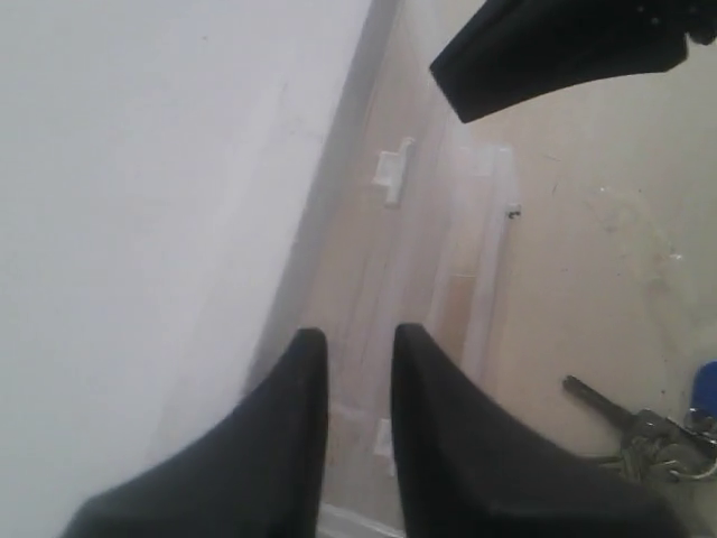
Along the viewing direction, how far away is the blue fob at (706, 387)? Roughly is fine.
About 29 cm.
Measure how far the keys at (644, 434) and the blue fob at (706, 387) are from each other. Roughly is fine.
4 cm
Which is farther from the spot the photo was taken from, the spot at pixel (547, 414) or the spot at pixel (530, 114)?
The more distant is the spot at pixel (530, 114).
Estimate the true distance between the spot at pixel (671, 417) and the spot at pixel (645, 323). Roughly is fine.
Best guess: 5 cm.
